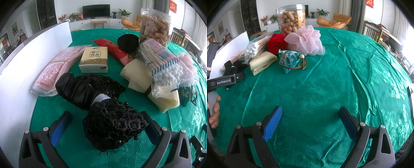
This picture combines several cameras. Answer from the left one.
The green tablecloth at (80, 152) lies at roughly 3.1 inches from the camera.
Along the camera's viewing axis, the pink packet at (58, 68) is 5.0 inches out.
The z-distance from the camera to the spot at (127, 76) is 4.6 inches.
Looking through the camera, the spot at (95, 101) is about 3.4 inches away.
From the camera's viewpoint, the closer of the spot at (89, 102) and the spot at (120, 50) is the spot at (89, 102).
Ranking the spot at (127, 38) and the spot at (132, 114) by depth, the farther comes out as the spot at (127, 38).
Along the camera's viewing axis, the spot at (53, 35) is 5.7 inches out.
